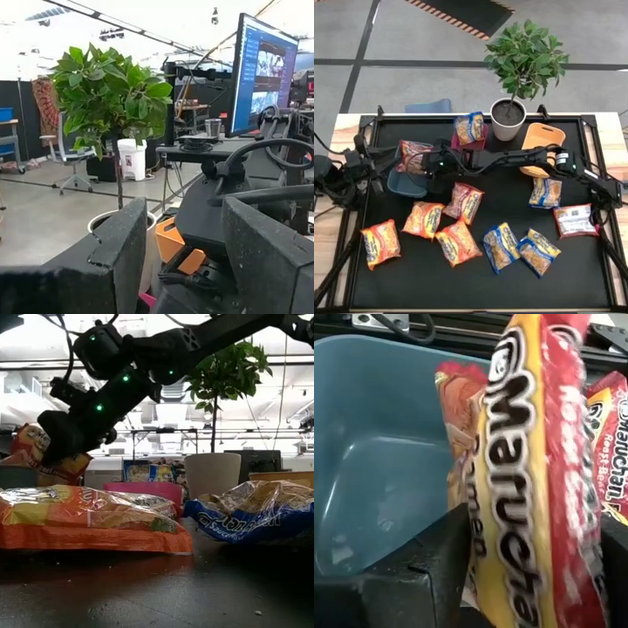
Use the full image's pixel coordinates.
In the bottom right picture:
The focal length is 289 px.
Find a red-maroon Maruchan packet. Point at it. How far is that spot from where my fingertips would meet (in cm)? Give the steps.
Where the fingertips would meet: at (532, 519), depth ≈ 10.9 cm
Red-maroon Maruchan packet: at (542, 418), depth ≈ 7.0 cm
Forward = object depth − fingertip depth = 7.0 − 10.9 = -3.9 cm
Right of the fingertips ≈ -0.1 cm
Down from the fingertips ≈ -3.1 cm
Straight-line distance = √(forward² + right² + down²) = √((-3.9)² + (-0.1)² + (-3.1)²) = 5.0 cm
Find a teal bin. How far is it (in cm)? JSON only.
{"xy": [330, 462], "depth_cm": 17.7}
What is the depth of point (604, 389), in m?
0.160
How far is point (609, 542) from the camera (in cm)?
7.9
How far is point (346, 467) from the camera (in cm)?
18.4
